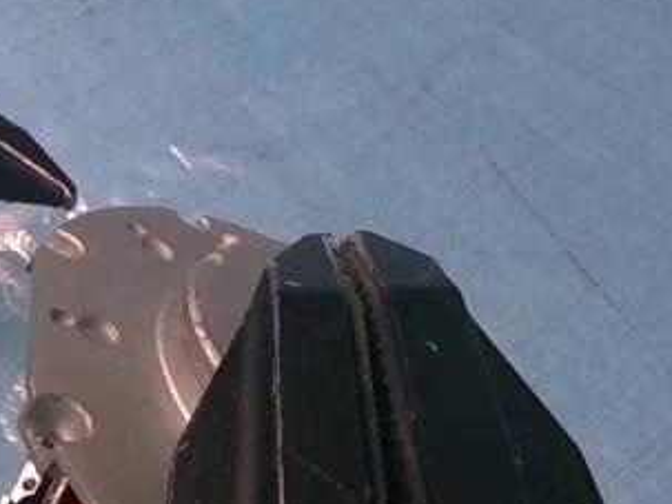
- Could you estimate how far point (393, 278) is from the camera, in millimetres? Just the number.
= 85
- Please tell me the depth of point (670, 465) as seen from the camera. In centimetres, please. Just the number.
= 20.8
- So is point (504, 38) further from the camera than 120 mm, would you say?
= yes
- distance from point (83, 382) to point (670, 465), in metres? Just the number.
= 0.149
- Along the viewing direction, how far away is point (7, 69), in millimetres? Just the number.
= 287
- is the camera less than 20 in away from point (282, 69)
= yes
